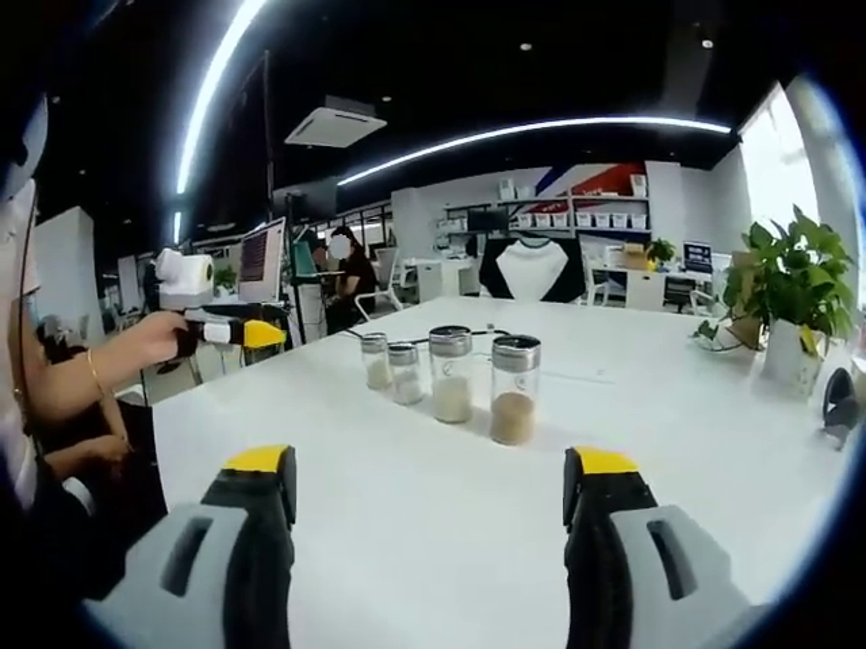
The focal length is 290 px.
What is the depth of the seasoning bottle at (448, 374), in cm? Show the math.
Real span ≈ 4.8 cm
Edges: (432, 374), (470, 374)
Span in pixels = 470 - 432 = 38 px
Distance from the camera = focal length · real span / span in pixels = 290 · 4.8 / 38 = 36.6 cm
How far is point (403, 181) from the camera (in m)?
5.466
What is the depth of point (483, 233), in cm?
386.7
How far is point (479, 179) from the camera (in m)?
5.136
